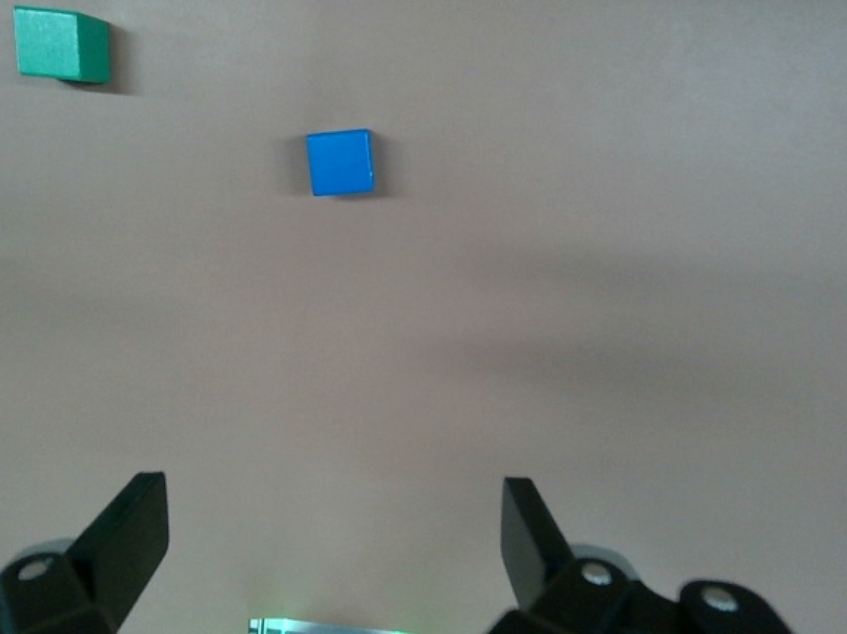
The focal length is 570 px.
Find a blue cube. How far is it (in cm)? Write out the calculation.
Pixel: (341, 162)
Edge pixels: (309, 166), (375, 160)
Size in pixels = sqrt((375 - 309)^2 + (166 - 160)^2) = 66 px
True size ≈ 5.3 cm
Distance from the camera = focal length * true size / size in pixels = 570 * 5.3 / 66 = 45.8 cm
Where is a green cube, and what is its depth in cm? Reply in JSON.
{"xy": [59, 42], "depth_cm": 43.1}
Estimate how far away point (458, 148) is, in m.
0.498
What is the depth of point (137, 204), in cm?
51.5
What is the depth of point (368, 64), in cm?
48.0
